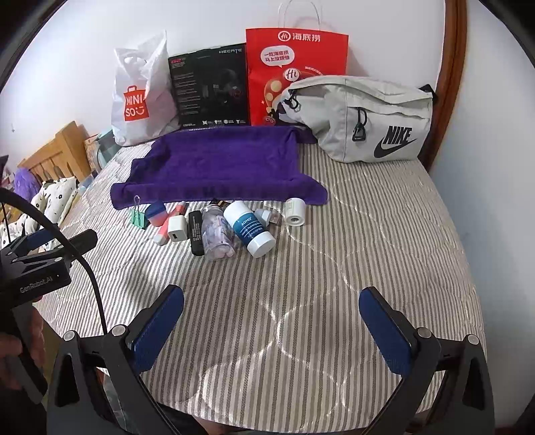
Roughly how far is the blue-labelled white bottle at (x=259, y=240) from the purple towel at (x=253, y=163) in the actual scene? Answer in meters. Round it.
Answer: Approximately 0.20 meters.
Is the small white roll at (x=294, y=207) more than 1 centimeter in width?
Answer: yes
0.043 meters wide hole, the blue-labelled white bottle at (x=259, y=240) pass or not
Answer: yes
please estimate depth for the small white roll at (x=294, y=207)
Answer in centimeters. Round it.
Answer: Depth: 29 centimeters.
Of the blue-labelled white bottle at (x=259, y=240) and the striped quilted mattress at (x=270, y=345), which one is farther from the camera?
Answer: The farther one is the blue-labelled white bottle.
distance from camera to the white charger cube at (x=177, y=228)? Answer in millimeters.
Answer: 269 millimeters, roughly.
